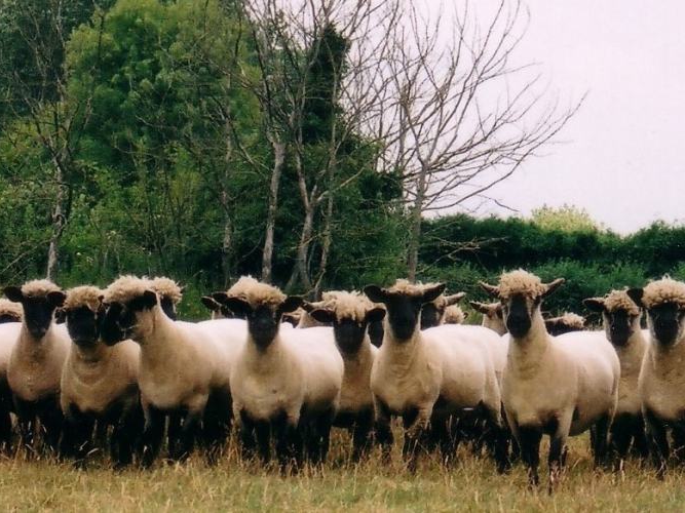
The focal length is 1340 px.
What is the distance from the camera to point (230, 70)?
2890 cm

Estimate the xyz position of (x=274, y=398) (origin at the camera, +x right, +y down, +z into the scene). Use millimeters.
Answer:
(-639, 1343, 12704)

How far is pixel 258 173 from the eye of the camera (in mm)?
29094

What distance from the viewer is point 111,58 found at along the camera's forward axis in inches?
1742

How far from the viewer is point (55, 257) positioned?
29.4m

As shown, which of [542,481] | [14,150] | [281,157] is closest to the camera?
[542,481]

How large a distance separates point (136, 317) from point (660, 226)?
28.6m

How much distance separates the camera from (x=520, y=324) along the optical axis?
1169 cm

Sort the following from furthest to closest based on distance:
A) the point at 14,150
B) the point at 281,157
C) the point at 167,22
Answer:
the point at 167,22 > the point at 14,150 > the point at 281,157

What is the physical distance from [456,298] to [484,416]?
1.67 metres

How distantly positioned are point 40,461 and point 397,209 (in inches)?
775

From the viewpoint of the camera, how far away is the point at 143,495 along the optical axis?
11.1 metres

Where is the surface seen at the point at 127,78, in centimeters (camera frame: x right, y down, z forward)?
(-692, -575, 4354)

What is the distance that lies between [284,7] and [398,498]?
19431 mm

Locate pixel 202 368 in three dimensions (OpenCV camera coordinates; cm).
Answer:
(-138, 111, 1331)

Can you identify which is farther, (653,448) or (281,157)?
(281,157)

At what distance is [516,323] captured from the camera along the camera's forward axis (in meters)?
11.7

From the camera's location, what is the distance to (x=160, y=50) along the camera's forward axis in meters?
38.7

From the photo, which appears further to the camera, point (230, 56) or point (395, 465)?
point (230, 56)

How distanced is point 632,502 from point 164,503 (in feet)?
12.5

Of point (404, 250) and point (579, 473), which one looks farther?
point (404, 250)

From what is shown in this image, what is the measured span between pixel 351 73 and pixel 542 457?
633 inches

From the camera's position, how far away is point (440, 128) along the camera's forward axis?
3083cm
